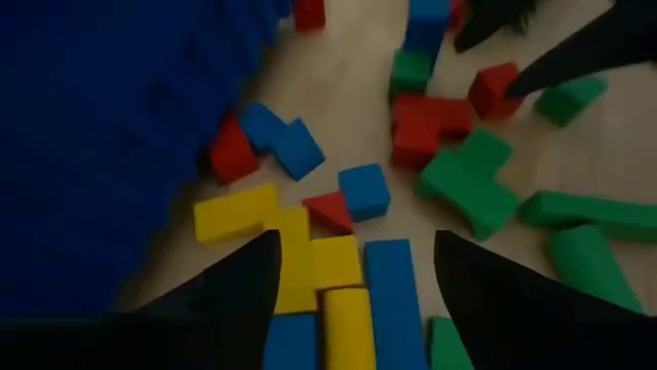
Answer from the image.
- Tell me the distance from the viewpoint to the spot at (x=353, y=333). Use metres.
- approx. 0.186 m
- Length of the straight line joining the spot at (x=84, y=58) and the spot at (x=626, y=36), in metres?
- approx. 0.221 m
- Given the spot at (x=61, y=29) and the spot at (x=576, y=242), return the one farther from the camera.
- the spot at (x=576, y=242)
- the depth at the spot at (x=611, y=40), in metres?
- approx. 0.140 m
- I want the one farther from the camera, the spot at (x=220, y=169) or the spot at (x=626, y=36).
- the spot at (x=220, y=169)
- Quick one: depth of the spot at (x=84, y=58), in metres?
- approx. 0.129 m
